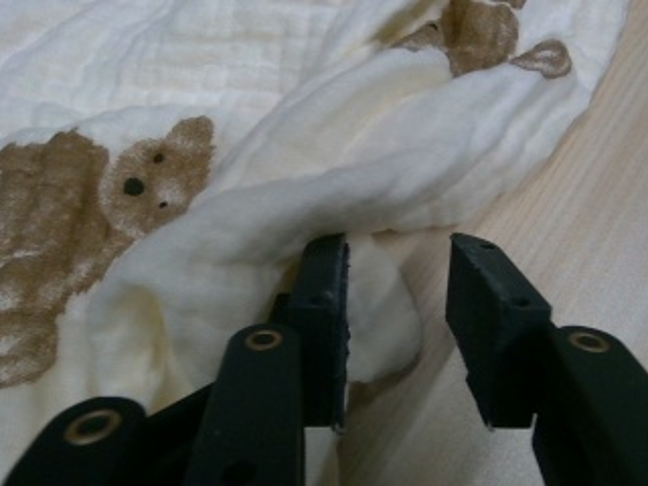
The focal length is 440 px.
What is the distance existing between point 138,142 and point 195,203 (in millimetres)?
42

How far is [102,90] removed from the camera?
145mm

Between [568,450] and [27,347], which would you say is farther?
[27,347]

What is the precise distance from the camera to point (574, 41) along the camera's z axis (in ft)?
0.459

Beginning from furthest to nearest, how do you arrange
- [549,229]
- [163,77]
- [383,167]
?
[163,77] → [549,229] → [383,167]

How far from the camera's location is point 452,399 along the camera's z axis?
0.347ft

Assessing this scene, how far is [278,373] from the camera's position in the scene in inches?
2.39

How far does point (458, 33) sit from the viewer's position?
5.38 inches

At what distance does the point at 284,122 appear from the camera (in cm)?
9.2

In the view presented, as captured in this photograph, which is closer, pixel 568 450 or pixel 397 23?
pixel 568 450

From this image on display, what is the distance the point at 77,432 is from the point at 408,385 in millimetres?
73

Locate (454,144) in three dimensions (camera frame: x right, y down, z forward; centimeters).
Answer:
(2.8, -2.1, 9.3)

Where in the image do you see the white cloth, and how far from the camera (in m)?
(266, 165), 0.090 m

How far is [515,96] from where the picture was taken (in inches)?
4.19

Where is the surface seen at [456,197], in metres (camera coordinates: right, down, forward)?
(0.031, -0.011, 0.100)

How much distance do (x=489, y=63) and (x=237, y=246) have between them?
0.094 m

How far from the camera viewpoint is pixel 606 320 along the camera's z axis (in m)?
0.110

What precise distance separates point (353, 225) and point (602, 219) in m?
0.080
